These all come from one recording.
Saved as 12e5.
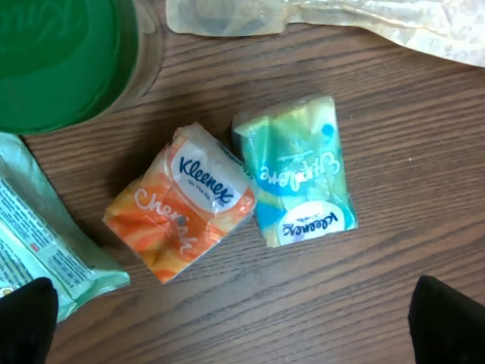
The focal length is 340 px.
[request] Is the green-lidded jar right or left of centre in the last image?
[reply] left
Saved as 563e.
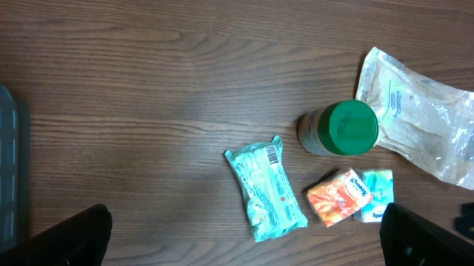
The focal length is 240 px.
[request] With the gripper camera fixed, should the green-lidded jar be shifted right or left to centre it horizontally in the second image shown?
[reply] left
